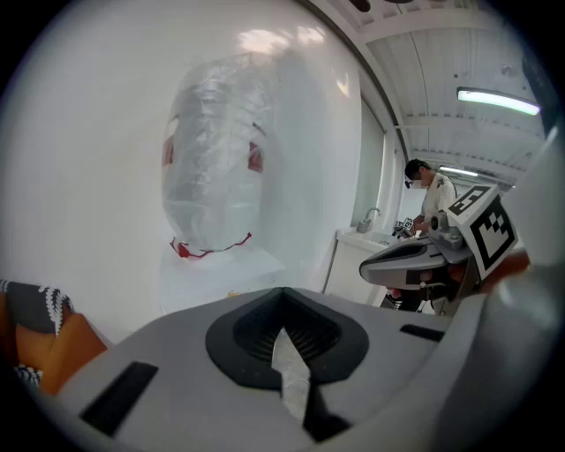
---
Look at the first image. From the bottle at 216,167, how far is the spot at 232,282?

roughly 22.6 cm

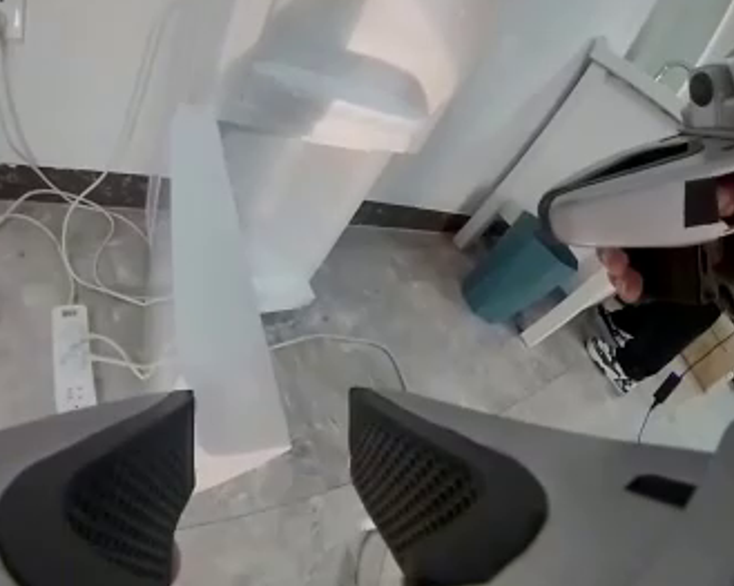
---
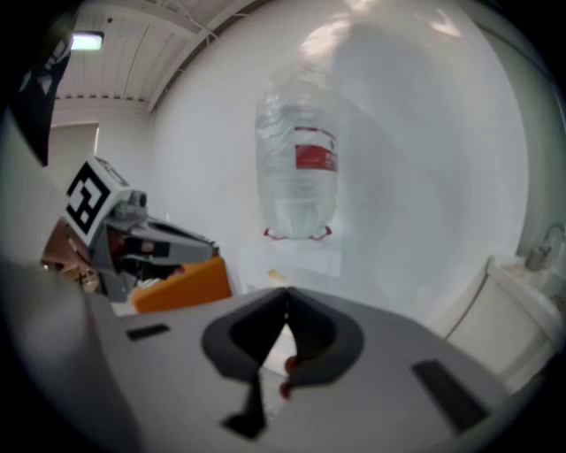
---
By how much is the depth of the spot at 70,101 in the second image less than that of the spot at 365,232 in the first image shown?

84.3 cm

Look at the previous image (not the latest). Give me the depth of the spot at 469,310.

roughly 103.8 cm

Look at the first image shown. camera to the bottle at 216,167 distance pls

roughly 22.0 cm

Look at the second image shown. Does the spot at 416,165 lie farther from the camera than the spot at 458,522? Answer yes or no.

yes

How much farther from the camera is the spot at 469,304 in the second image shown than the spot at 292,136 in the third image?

77.2 cm

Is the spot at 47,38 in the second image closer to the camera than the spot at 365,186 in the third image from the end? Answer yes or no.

yes

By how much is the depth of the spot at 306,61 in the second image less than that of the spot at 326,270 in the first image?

80.9 cm

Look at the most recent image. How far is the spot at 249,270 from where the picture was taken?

roughly 37.1 cm

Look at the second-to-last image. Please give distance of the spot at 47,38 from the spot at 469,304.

roughly 117.1 cm

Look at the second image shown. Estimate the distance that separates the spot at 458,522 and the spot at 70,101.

roughly 66.5 cm

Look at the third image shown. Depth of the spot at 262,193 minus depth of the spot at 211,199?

roughly -51.4 cm

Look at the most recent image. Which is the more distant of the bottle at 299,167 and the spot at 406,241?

the spot at 406,241

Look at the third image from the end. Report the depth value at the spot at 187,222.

roughly 23.1 cm

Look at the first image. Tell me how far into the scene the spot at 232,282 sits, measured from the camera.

roughly 24.8 cm

